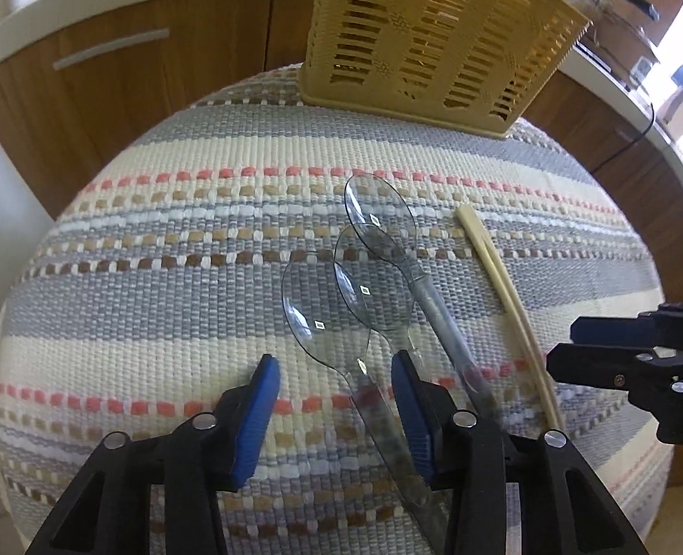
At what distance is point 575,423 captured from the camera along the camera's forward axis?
0.463 feet

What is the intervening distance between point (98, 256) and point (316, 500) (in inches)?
6.22

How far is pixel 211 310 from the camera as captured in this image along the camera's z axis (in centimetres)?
13.1

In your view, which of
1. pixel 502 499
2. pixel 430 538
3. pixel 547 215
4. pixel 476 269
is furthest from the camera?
pixel 547 215

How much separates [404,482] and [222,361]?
0.317ft

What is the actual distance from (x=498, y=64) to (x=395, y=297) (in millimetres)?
179

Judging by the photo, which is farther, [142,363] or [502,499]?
[142,363]

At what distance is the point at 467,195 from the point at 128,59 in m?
0.356

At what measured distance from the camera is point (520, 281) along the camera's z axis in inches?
6.81

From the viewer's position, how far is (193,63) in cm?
25.2

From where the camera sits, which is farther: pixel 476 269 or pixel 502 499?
pixel 476 269

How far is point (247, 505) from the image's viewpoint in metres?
0.100

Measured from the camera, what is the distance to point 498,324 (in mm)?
157

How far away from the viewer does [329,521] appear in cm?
10.3

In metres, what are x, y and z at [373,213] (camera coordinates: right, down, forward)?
(0.017, -0.034, 0.166)

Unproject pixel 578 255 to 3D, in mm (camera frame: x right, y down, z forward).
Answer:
(190, -19, 198)

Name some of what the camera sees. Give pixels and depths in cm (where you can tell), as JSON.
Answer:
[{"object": "striped mat", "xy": [160, 313], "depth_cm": 12.5}, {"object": "yellow slotted basket", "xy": [440, 44], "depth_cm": 15.0}, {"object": "counter clutter", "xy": [669, 100]}]

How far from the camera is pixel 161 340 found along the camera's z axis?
0.120m
